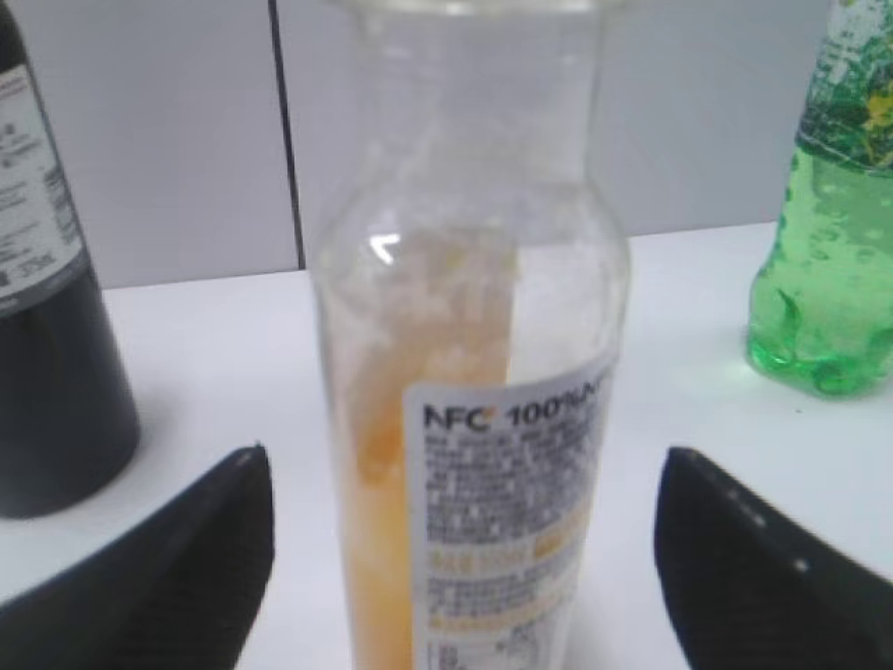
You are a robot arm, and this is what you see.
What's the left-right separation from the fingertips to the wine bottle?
122mm to the left
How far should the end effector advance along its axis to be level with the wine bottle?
~88mm
